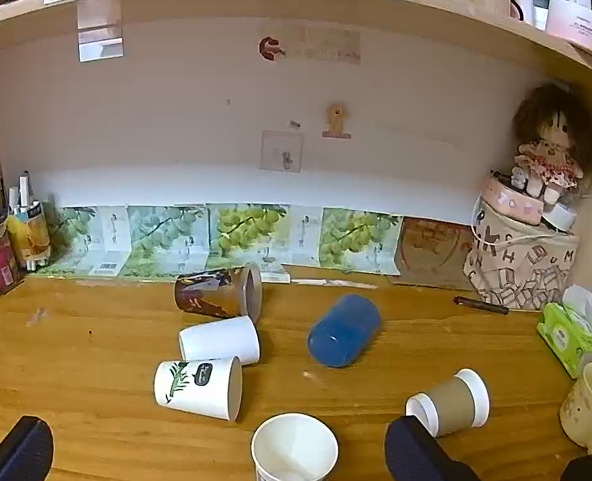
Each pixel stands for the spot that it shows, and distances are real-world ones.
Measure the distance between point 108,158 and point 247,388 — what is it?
18.42 inches

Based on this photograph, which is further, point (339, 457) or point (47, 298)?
point (47, 298)

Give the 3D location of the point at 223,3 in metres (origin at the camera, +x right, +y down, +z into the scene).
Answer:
(-0.074, -0.302, 0.434)

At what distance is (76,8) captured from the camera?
0.337 metres

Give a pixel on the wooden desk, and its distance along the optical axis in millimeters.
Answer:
(85, 456), 318 millimeters

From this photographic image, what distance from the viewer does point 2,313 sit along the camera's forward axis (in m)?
0.506

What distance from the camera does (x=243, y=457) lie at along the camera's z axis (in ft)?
1.156

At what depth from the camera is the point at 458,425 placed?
0.377 meters

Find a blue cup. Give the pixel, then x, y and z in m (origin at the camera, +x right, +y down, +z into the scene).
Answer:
[344,331], at (0.061, 0.109, 0.481)

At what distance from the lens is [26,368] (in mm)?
410

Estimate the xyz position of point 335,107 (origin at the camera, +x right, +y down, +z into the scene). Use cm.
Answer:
(7.3, -22.2, 64.0)

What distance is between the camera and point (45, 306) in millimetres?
535

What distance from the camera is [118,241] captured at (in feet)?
2.321

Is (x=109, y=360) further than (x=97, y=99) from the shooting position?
No

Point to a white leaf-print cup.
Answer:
[199,388]

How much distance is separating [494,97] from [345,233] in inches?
15.53

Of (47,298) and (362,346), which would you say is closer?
(362,346)

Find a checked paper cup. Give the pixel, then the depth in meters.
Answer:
(293,462), 0.304 meters

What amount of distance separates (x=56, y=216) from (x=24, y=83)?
275 mm

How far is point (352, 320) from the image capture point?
49.9 cm

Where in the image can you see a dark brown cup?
(217, 292)

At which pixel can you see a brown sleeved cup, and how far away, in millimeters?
(451, 404), 379 millimeters

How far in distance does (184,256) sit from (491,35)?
2.036 ft
